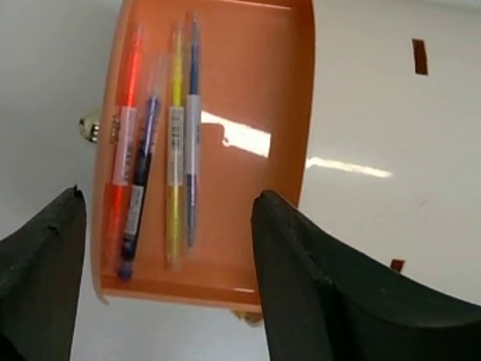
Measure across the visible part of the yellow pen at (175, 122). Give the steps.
Physical size ≈ 14.9 cm
Opposite edges: (175, 25), (175, 266)
Size in pixels = 266 - 25 = 241 px
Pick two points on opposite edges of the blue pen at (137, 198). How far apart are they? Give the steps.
Physical size ≈ 13.8 cm
Opposite edges: (123, 279), (162, 57)
Size in pixels = √((162 - 123)² + (279 - 57)²) = 225 px
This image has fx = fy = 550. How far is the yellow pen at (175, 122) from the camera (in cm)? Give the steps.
Depth = focal length · physical size / size in pixels = 550 · 14.9 / 241 = 34.0 cm
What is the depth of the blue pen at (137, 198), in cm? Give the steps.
Depth = focal length · physical size / size in pixels = 550 · 13.8 / 225 = 33.7 cm
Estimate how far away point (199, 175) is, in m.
0.34
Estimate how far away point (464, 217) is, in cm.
27.2
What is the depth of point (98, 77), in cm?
51.9
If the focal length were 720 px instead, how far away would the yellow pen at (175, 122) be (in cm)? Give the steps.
Depth = focal length · physical size / size in pixels = 720 · 14.9 / 241 = 44.5 cm
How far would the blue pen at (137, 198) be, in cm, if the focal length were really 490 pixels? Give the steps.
Depth = focal length · physical size / size in pixels = 490 · 13.8 / 225 = 30.1 cm
